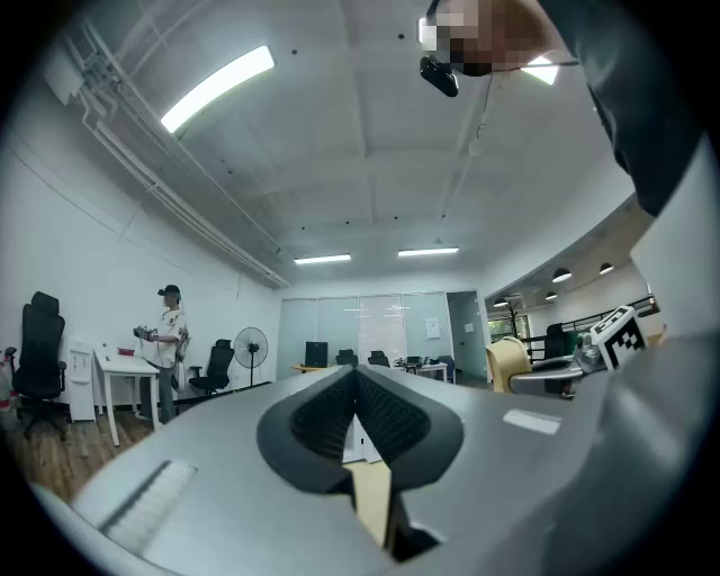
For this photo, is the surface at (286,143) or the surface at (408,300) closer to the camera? surface at (286,143)
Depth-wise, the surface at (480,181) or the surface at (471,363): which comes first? surface at (480,181)
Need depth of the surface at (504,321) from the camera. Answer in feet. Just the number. 14.0
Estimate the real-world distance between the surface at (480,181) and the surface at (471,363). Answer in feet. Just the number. 14.8
